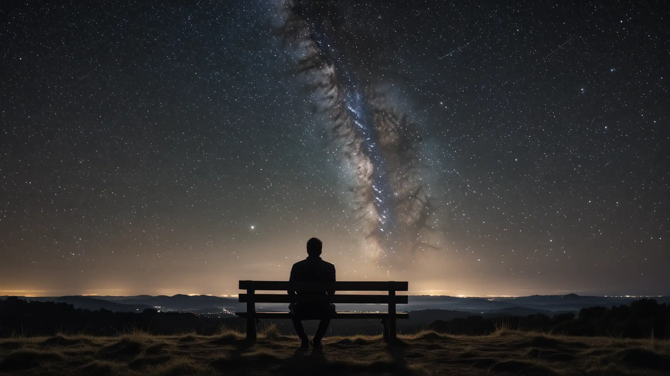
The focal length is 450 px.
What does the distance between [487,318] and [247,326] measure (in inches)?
1567

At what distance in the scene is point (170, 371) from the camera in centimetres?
578

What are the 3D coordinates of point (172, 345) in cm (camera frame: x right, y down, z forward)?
(-290, 280, 805)

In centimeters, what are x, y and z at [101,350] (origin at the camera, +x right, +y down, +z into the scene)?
(-391, 272, 756)

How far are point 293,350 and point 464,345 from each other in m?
3.15

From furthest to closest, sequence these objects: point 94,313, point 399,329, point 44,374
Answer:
point 94,313 > point 399,329 > point 44,374

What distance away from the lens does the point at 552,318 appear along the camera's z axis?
36.0 meters

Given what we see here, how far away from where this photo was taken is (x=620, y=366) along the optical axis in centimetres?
618

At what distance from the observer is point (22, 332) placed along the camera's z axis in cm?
981

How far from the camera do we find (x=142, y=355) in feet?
22.8

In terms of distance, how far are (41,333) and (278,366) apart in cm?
1108

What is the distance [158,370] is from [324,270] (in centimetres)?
295

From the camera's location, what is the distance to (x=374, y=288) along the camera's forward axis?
8.06 metres

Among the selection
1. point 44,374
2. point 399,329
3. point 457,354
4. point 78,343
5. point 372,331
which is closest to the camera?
point 44,374

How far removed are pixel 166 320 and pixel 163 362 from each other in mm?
80791

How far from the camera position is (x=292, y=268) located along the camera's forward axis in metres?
7.75

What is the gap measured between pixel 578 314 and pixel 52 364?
40455mm

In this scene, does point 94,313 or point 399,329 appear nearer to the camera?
point 399,329

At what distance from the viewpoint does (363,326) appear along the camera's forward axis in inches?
3147

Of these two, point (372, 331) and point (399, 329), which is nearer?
point (372, 331)

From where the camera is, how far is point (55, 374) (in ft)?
19.4

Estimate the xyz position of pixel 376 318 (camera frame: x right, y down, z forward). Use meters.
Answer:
(0.74, 2.30, 7.98)

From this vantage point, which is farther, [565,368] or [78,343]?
[78,343]
